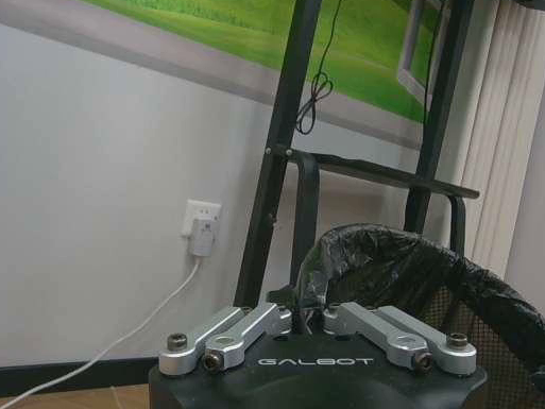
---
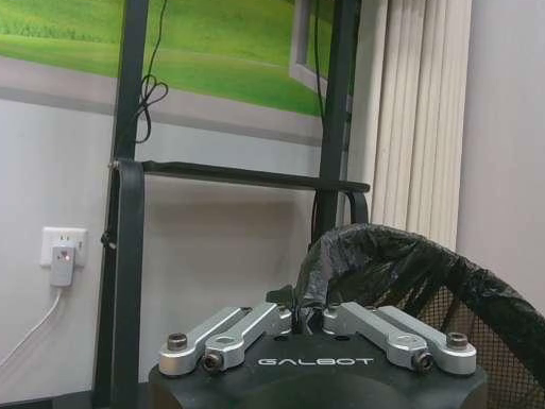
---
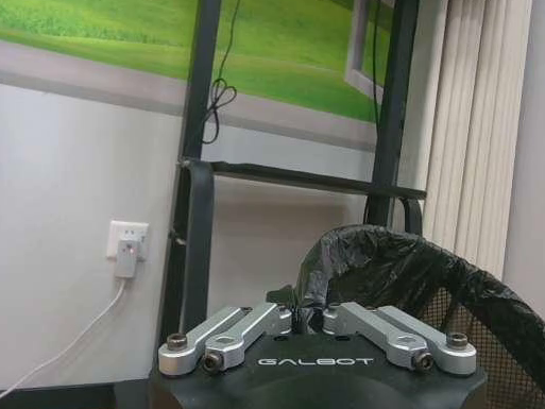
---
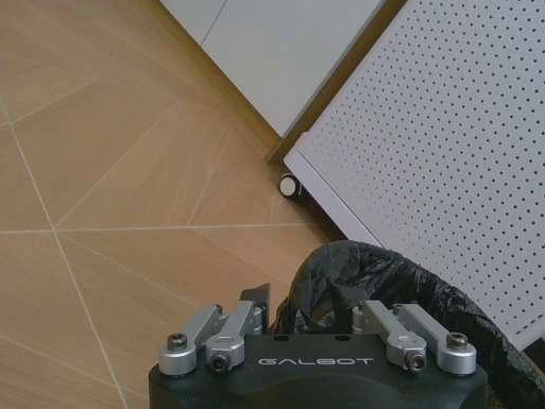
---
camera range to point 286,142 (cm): 97.6
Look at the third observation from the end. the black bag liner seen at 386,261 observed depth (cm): 28.1
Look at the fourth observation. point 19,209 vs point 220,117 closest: point 19,209
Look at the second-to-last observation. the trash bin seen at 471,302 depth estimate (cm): 28.9
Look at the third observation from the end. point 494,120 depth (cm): 120.8
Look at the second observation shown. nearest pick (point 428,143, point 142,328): point 142,328
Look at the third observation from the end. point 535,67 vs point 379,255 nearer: point 379,255
